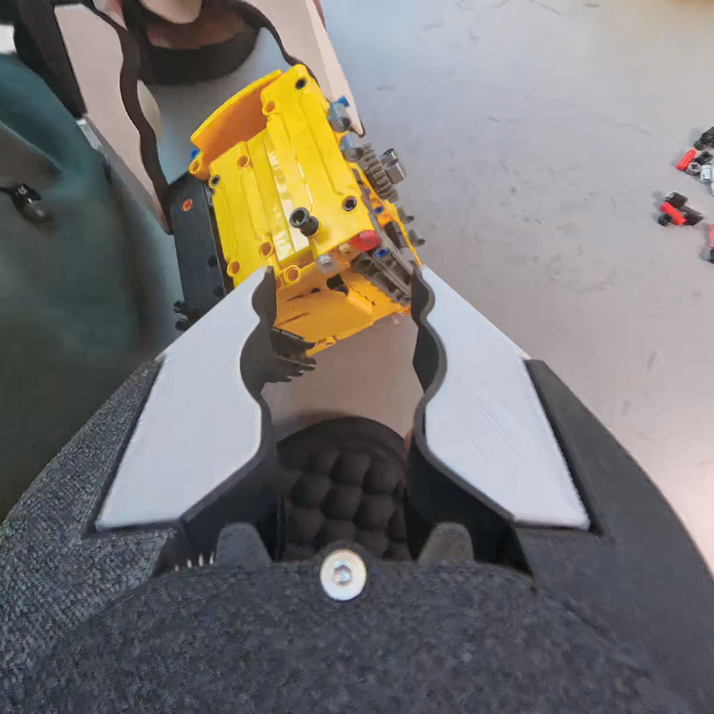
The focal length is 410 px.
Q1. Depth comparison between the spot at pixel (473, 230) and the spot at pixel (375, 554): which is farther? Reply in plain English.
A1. The spot at pixel (473, 230) is the more distant one.

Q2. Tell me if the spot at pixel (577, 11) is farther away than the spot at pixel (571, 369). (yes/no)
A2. Yes.

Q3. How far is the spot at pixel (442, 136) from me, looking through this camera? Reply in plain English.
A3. Depth: 26.4 cm.

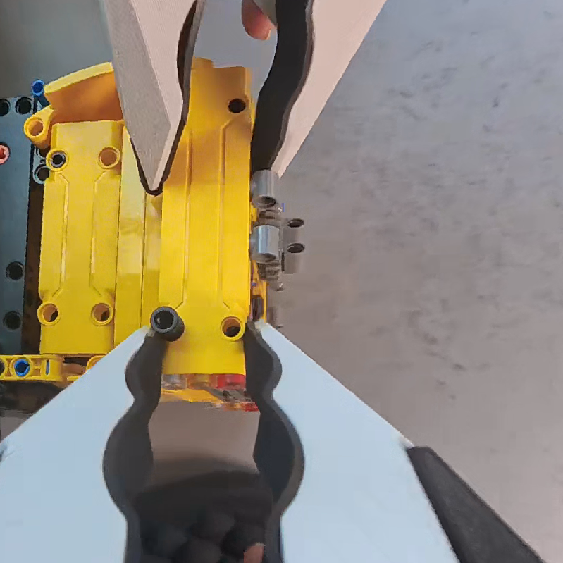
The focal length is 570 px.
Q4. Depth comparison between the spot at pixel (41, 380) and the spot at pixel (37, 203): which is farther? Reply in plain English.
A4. The spot at pixel (37, 203) is the more distant one.

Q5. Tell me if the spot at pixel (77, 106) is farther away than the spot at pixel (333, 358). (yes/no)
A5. No.

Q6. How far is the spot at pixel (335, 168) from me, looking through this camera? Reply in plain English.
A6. Depth: 26.1 cm.

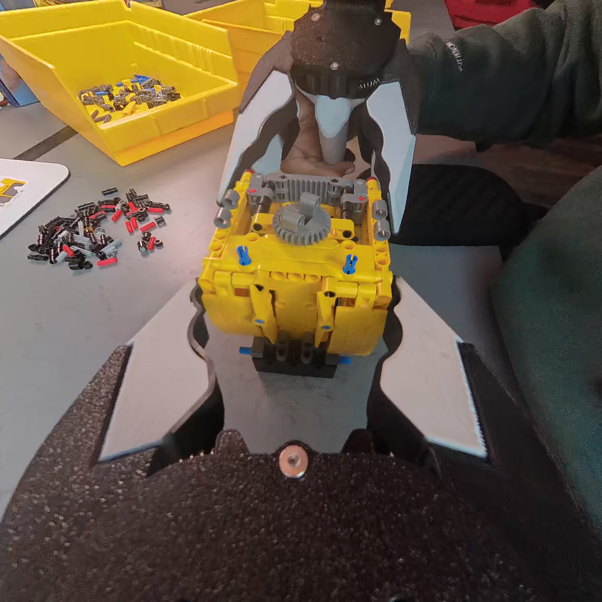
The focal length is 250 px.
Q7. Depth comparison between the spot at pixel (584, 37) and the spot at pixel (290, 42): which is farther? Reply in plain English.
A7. The spot at pixel (584, 37) is the more distant one.

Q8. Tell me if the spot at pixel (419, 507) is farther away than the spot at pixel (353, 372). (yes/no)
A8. No.

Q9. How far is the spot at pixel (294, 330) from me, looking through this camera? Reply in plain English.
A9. Depth: 14.5 cm.

